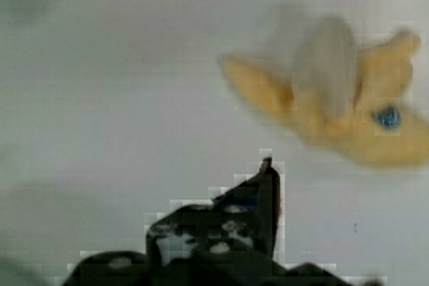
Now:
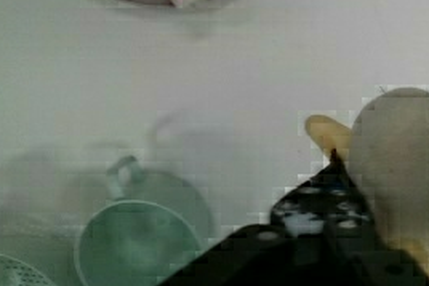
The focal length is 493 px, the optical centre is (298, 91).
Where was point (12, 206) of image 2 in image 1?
out of view
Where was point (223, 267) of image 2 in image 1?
on the gripper
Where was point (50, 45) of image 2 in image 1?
out of view
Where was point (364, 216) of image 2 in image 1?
on the gripper
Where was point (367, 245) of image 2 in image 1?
on the gripper
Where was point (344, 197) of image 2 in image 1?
on the gripper
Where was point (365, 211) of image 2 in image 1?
on the gripper
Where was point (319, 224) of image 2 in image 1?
on the gripper
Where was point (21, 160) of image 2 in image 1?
out of view
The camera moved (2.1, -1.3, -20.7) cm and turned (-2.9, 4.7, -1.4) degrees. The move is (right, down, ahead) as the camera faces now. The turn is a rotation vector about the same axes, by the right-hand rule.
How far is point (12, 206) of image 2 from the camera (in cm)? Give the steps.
Match in image 1: out of view, so can't triangulate
Estimated depth ≈ 47.7 cm
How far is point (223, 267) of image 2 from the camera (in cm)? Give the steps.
Match in image 1: it moves with the camera, so can't triangulate
Estimated depth ≈ 9.3 cm
